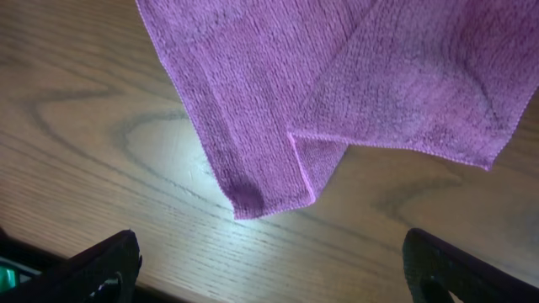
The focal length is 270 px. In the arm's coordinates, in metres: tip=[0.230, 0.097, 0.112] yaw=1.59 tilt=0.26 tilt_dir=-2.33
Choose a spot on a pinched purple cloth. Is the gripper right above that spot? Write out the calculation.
Pinched purple cloth: at (307, 77)
Where the gripper would land: (296, 159)
Error right in the image ≈ 0.006 m
Error up in the image ≈ 0.060 m
Image right, in the arm's axes = (cos(yaw), sin(yaw)) = (cos(1.59), sin(1.59)) = (-0.019, 1.000)
Image up, in the arm's axes = (-sin(yaw), cos(yaw)) = (-1.000, -0.019)
Move = error right · image right + error up · image up = 0.006 · (-0.019, 1.000) + 0.060 · (-1.000, -0.019) = (-0.060, 0.005) m
New position = tip + move = (0.230, 0.097) + (-0.060, 0.005) = (0.170, 0.102) m
Length of the move = √((-0.060)² + 0.005²) = 0.060 m
Lined up (within 0.02 m)? 0.060 ≥ 0.02, so no
